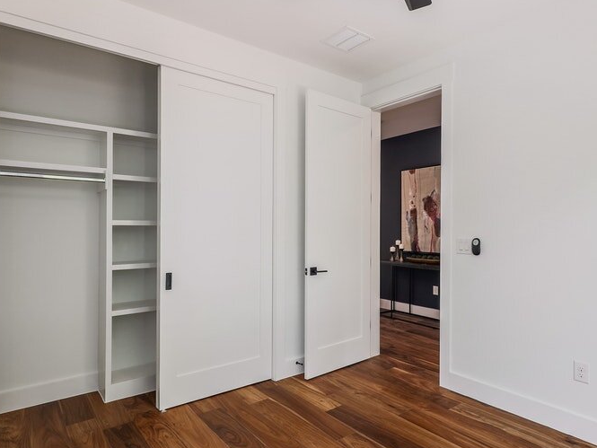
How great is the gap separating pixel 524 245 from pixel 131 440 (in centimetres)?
271

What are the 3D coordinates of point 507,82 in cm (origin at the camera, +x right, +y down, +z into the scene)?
(144, -97, 271)

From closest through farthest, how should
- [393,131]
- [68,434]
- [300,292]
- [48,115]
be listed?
[68,434]
[48,115]
[300,292]
[393,131]

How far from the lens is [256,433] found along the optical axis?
2.42 meters

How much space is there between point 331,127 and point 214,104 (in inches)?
40.2

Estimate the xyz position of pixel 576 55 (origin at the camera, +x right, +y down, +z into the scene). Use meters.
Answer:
(1.68, -1.02, 2.36)

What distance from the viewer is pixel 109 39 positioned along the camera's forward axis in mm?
2553

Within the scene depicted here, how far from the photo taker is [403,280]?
5.64 metres

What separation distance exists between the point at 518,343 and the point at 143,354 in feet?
9.17

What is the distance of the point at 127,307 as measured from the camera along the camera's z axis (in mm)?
3046

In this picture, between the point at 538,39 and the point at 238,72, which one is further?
the point at 238,72

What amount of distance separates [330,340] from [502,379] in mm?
1360

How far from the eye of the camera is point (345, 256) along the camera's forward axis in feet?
11.8

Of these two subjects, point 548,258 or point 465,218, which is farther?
point 465,218

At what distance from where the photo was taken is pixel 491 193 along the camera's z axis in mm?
2800

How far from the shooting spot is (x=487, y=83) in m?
2.82

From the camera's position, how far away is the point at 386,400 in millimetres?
2852

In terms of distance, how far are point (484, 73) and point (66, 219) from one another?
3192 mm

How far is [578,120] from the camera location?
2.35m

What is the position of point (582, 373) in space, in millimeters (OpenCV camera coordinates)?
(1687, 885, 2308)

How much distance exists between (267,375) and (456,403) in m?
1.44

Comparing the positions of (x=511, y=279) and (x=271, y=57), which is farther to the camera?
(x=271, y=57)

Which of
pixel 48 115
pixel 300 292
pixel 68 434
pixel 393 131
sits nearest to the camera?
pixel 68 434
